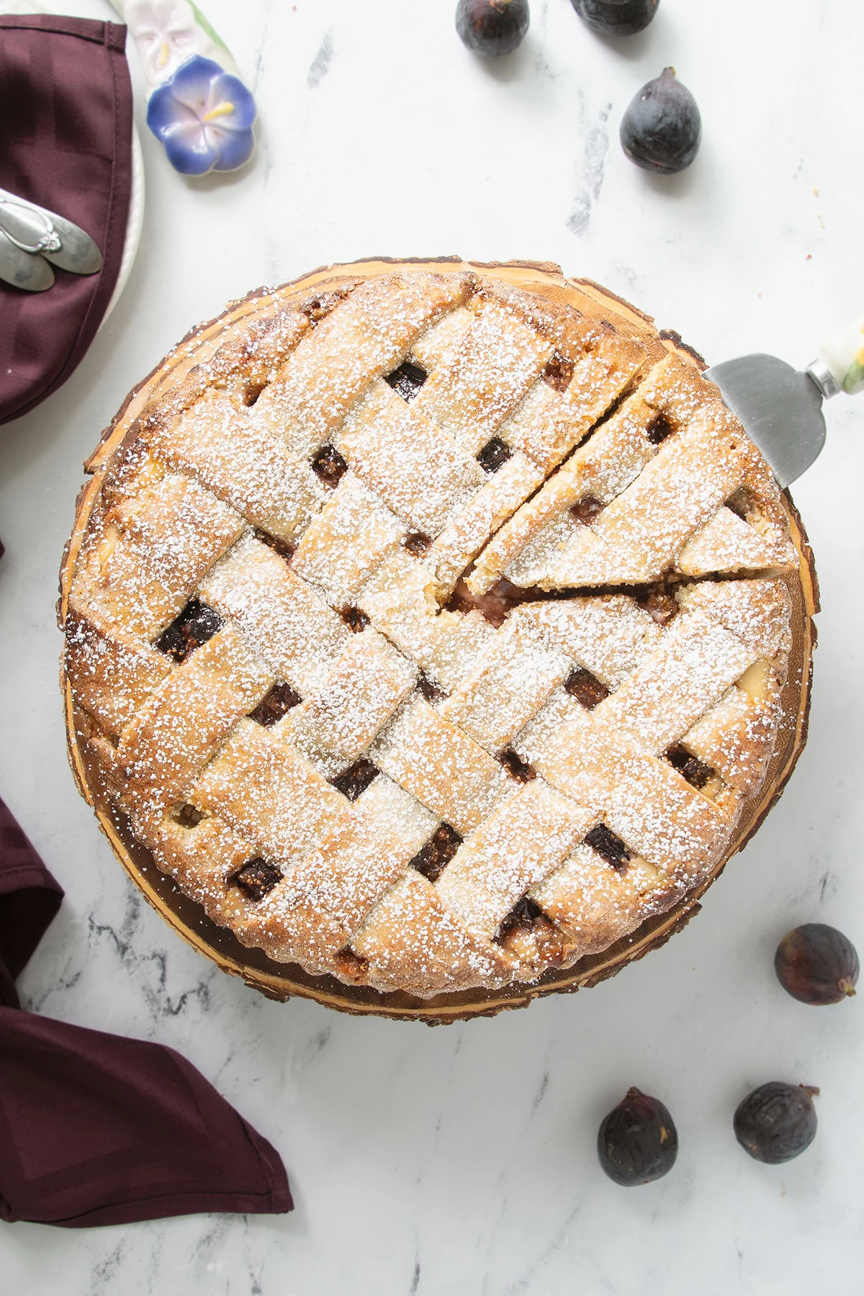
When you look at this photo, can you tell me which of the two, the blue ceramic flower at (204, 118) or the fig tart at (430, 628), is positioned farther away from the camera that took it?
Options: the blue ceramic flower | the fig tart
the blue ceramic flower
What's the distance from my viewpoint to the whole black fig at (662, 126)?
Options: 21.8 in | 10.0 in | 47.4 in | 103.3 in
21.8 in
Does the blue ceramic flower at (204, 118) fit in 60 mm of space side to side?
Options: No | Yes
Yes
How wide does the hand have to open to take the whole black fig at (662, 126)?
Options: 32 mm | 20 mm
32 mm
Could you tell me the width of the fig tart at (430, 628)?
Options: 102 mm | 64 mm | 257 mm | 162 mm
257 mm
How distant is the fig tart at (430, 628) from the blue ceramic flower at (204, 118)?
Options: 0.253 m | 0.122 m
0.253 m
